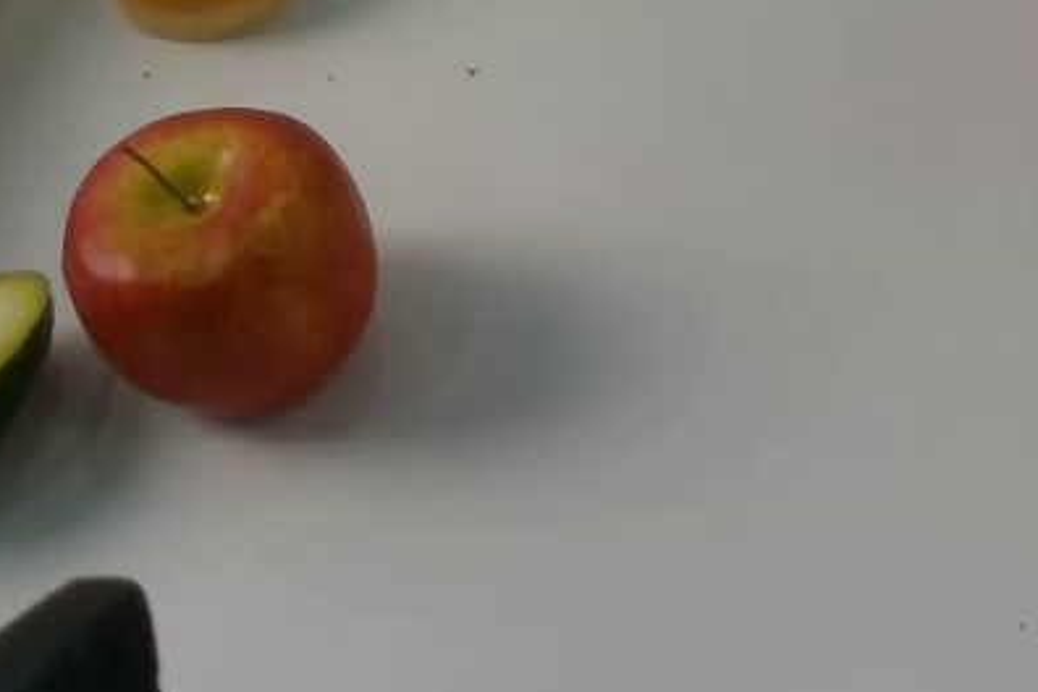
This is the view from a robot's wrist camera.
For the apple, the width is 7.5 centimetres.
Judging by eye, the apple is 40.1 centimetres from the camera.
